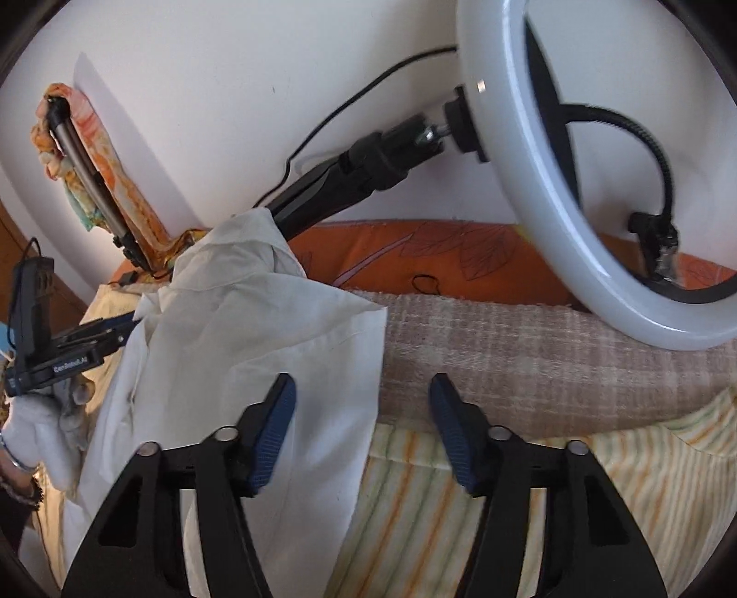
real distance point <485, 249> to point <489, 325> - 0.06 meters
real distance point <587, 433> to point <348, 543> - 0.13 meters
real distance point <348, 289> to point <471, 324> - 0.09 meters
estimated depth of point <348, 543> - 0.10 meters
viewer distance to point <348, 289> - 0.20 meters
